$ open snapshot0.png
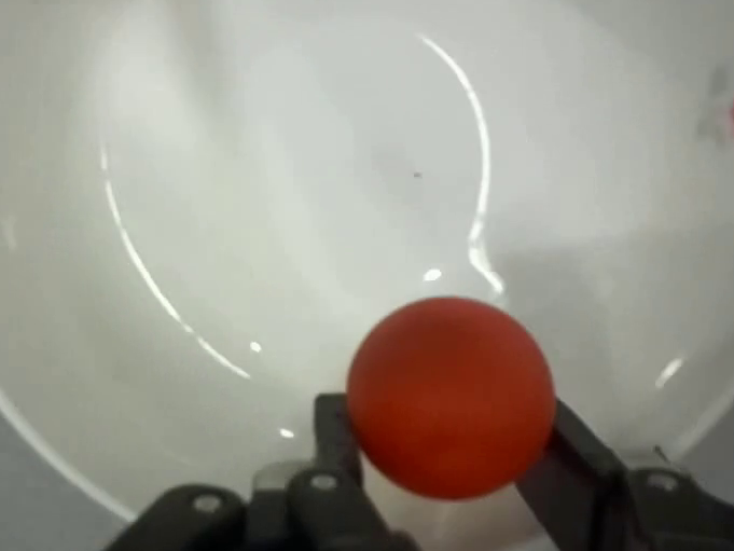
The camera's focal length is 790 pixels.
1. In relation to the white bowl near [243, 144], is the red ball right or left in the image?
Right.
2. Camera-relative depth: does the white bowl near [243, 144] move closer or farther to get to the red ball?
Closer.
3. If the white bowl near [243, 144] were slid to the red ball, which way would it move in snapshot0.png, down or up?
Down.
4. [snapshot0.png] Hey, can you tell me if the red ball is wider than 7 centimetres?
Nope.
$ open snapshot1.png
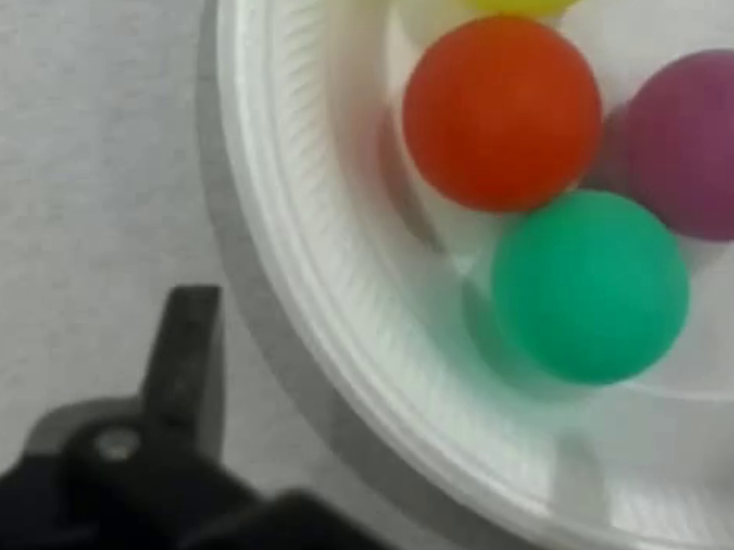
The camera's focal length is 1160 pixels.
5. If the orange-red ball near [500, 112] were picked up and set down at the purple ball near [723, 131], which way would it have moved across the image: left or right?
Right.
